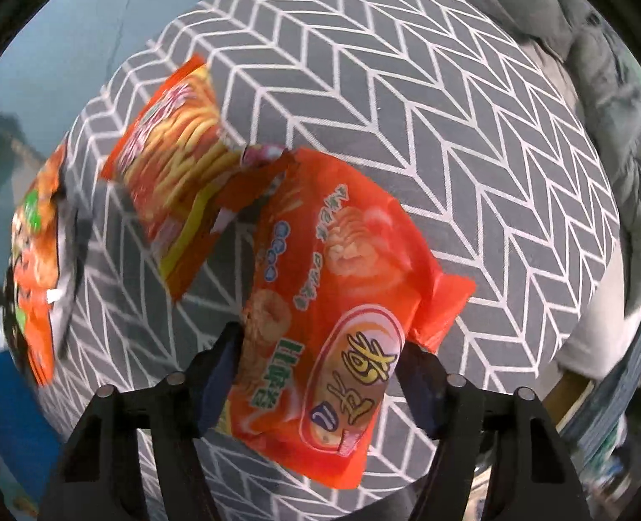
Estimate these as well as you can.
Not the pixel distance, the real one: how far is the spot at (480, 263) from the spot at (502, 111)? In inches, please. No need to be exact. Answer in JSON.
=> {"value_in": 3}
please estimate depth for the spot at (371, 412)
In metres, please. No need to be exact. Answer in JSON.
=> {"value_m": 0.08}
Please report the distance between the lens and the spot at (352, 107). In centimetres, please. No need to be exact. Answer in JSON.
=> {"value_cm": 11}
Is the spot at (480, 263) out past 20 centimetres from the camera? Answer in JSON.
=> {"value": false}
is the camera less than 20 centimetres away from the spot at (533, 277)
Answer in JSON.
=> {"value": true}
